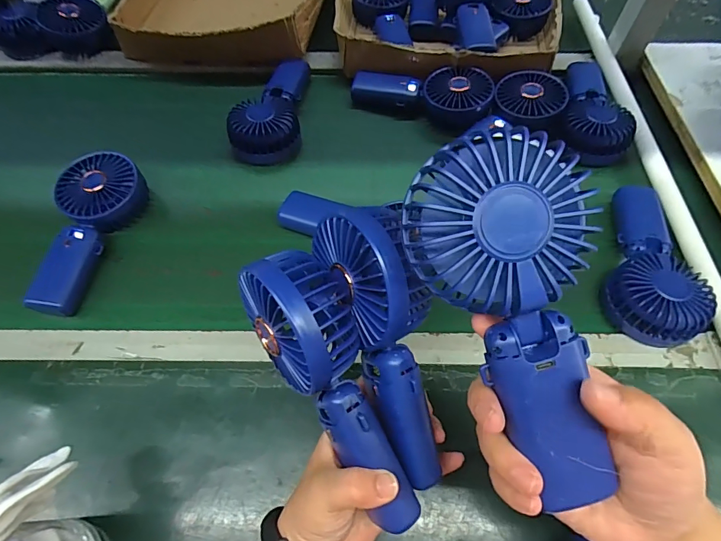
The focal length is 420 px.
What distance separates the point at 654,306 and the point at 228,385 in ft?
1.29

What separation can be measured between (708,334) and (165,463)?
1.666 feet

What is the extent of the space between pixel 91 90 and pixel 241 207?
38.4 centimetres

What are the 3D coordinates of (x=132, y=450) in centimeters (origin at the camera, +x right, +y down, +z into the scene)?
(-19.0, 15.0, 34.9)

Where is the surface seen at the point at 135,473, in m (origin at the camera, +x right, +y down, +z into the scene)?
(-0.184, 0.166, 0.342)

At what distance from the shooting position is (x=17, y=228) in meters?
1.22

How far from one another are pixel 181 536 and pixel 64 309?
242 millimetres

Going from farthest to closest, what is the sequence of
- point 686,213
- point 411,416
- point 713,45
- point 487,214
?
point 713,45 → point 686,213 → point 411,416 → point 487,214

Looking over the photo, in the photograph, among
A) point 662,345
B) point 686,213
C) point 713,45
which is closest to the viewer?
point 662,345

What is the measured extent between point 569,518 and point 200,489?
0.885 feet

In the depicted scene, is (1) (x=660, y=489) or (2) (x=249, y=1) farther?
(2) (x=249, y=1)

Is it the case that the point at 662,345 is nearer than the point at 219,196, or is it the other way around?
the point at 662,345

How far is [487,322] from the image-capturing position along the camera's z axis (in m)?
0.22

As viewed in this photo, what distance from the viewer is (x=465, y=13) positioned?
56.4 cm

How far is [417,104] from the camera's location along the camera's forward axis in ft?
1.80

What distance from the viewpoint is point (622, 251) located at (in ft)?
1.47

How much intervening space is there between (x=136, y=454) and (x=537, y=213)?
0.36 metres

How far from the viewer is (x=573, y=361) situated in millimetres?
196

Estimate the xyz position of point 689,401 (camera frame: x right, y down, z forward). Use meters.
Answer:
(0.289, 0.115, 0.368)

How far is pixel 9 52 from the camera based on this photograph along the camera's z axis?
0.62 m

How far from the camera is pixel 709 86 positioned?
540 millimetres

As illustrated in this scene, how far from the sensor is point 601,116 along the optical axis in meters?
0.49

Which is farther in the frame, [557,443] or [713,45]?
[713,45]
